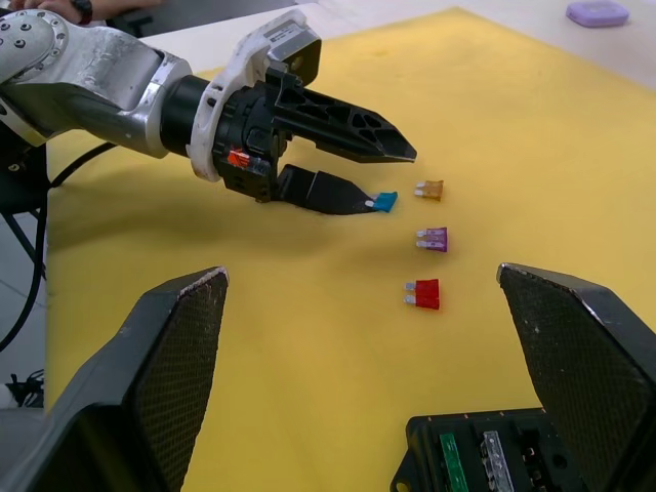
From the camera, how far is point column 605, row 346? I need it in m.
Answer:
0.065 metres
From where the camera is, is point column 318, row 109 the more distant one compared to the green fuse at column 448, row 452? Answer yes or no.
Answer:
Yes
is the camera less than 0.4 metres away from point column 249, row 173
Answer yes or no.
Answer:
Yes
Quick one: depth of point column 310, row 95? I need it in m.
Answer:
0.223 metres
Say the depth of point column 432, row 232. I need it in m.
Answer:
0.259 metres
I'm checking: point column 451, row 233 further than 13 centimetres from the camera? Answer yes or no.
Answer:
Yes
